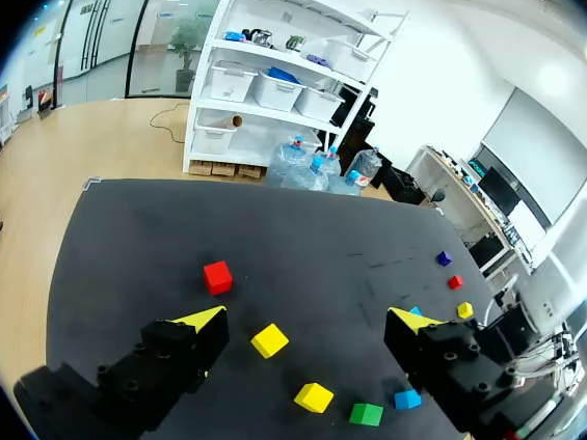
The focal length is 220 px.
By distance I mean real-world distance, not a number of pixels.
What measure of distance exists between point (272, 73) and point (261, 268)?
1542 mm

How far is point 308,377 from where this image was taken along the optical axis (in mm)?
228

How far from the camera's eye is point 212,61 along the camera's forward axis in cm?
121.3

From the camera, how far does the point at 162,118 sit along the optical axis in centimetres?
195.9

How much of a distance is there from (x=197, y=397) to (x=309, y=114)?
1.65m

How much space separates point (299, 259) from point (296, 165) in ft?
3.45

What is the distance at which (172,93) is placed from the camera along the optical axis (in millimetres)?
2520

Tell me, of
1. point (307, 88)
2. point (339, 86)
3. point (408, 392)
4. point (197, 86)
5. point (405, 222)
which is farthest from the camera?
point (339, 86)

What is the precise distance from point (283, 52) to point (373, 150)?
1365 millimetres

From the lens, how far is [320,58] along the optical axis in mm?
1236

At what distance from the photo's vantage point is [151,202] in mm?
323

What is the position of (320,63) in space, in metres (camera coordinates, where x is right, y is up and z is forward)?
(0.168, 1.092, 1.230)

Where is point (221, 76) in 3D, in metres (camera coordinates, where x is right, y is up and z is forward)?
(-0.450, 0.886, 1.082)

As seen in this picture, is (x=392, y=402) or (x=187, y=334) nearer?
(x=187, y=334)

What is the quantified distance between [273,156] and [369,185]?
1275mm

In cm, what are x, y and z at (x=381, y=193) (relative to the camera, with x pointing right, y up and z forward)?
(97.9, 30.4, 229.0)

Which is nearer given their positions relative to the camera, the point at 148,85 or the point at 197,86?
the point at 197,86

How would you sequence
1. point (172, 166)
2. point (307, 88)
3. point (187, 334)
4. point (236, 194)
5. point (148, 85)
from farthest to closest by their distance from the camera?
point (148, 85) > point (172, 166) > point (307, 88) > point (236, 194) > point (187, 334)

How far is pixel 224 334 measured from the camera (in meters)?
0.10

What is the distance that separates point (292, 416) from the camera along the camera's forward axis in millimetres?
183

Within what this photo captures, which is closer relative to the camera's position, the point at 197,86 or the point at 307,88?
the point at 197,86

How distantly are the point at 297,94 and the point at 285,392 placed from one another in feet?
5.07

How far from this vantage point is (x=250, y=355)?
22.8 cm
